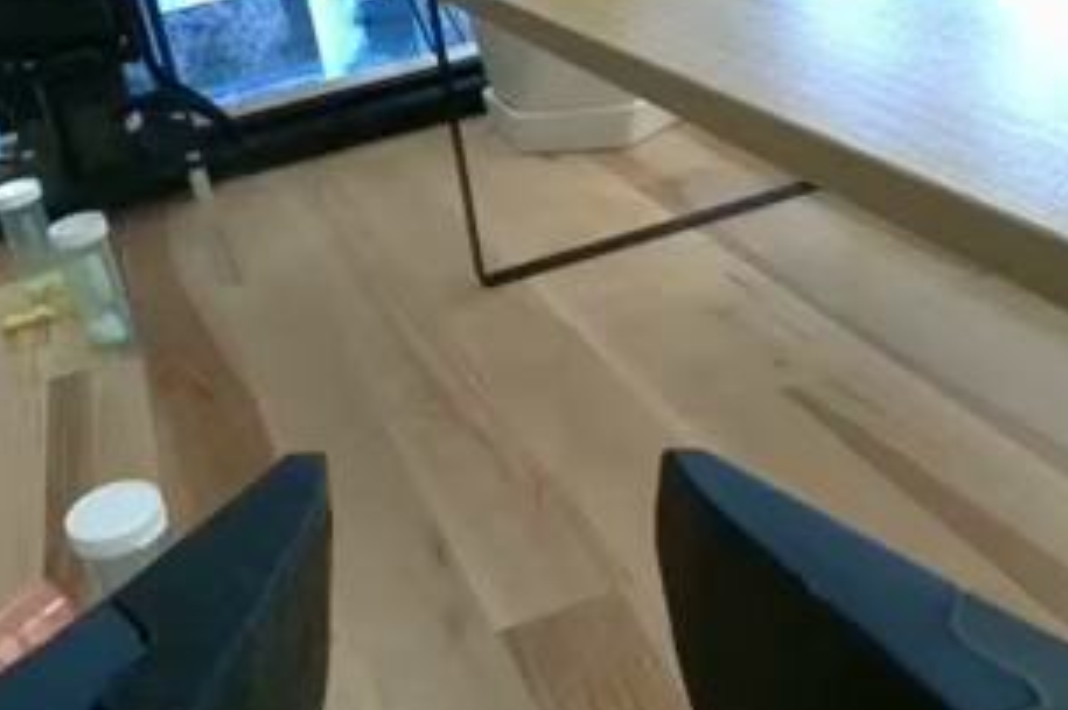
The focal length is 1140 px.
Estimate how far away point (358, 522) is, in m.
0.384
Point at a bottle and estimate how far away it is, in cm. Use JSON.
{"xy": [82, 232], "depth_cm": 52.8}
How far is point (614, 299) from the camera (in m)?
0.497
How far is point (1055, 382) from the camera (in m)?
0.383
